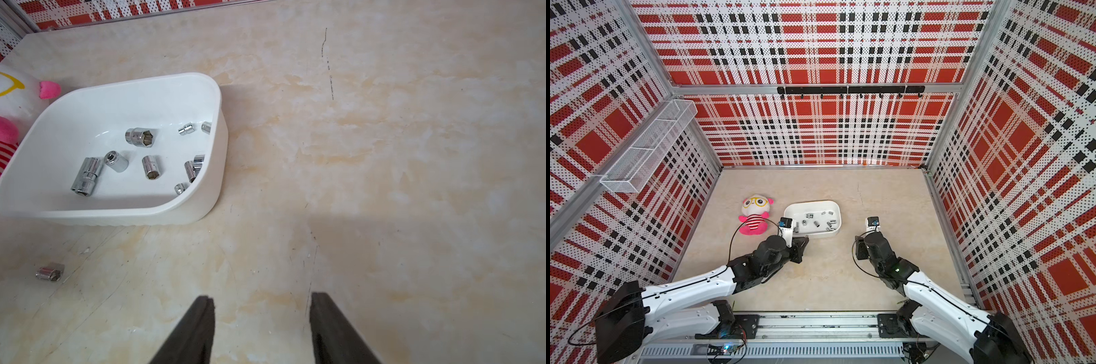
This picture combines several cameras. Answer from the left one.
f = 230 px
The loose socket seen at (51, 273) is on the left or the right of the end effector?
left
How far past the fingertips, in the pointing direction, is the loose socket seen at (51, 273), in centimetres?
11.7
